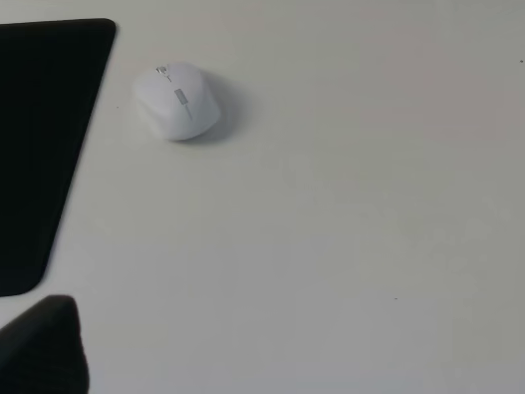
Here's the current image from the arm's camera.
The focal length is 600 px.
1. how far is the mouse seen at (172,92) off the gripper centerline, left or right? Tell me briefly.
Measured left/right from the fingertips, the mouse seen at (172,92) sits 10.2 centimetres to the left.
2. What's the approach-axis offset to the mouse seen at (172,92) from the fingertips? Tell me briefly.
The approach-axis offset between the TCP and the mouse seen at (172,92) is 37.9 centimetres.
